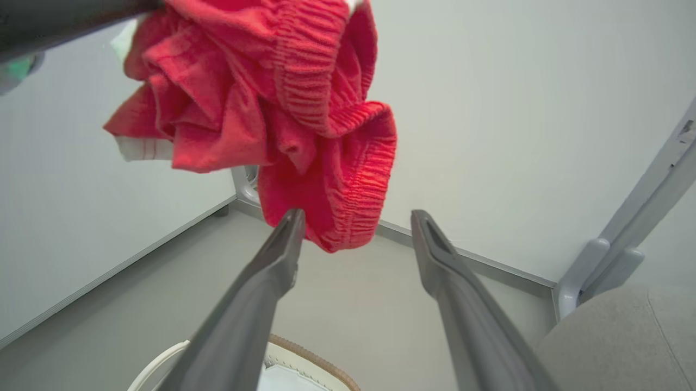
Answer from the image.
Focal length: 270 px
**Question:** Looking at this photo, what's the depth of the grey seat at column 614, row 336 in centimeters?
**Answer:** 30.9 centimetres

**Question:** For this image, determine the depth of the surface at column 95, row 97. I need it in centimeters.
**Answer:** 44.7 centimetres

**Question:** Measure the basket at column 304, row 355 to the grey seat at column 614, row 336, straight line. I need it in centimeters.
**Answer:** 40.3 centimetres

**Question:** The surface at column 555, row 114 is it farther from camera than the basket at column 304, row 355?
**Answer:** Yes

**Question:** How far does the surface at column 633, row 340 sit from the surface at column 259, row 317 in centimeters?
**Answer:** 43.6 centimetres

